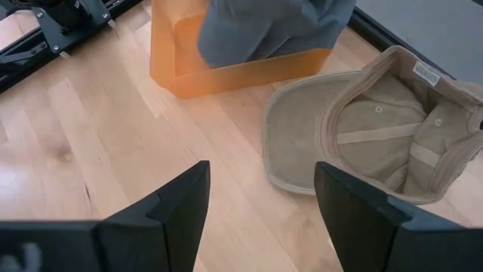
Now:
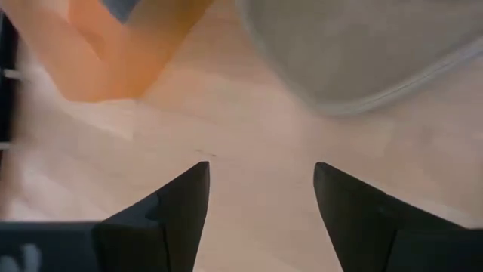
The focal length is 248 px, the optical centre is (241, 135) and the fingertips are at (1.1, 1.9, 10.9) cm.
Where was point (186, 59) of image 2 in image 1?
[222, 100]
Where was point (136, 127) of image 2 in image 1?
[165, 113]
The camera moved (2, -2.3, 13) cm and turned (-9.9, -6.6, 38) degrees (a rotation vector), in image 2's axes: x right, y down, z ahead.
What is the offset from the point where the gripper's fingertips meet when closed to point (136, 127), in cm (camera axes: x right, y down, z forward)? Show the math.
Same point in image 1: (165, 113)
Lens distortion: small
Without the rotation = (165, 113) rotated by (9.9, 6.6, -38) degrees = (182, 115)
Shift in x = 182 − 136 = 46 px
Pixels from centre = 182 − 241 = -59 px
Depth = (focal length × move right − pixels from centre × move ahead) / shift = (248 × 2 − (-59) × 13) / 46 = (496 − (-767)) / 46 = 1263 / 46 = 27.5 cm
Right of the camera = (x − centre x) × depth / focal length = (136 − 241) × 27.5 / 248 = -11.6 cm
Down from the camera = (y − centre y) × depth / focal length = (127 − 135) × 27.5 / 248 = -0.9 cm
From the fingertips = (right, down, depth) − fingertips = (-11.6, -0.9, 27.5) − (1.1, 1.9, 10.9) = (-12.7, -2.8, 16.6) cm
Is that point where the fingertips would close? no
